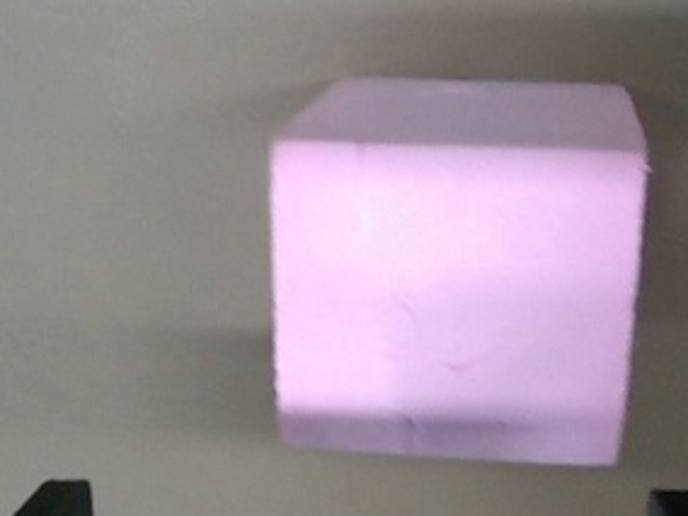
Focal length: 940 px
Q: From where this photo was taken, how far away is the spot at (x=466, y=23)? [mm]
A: 205 mm.
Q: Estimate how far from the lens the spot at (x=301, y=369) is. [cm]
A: Depth: 17.5 cm.
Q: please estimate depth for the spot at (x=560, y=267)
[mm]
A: 159 mm.
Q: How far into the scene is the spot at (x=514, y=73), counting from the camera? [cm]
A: I'd say 20.7 cm.
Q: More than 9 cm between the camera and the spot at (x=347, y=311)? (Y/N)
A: Y.
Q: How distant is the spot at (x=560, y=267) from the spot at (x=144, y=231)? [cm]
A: I get 11.8 cm.
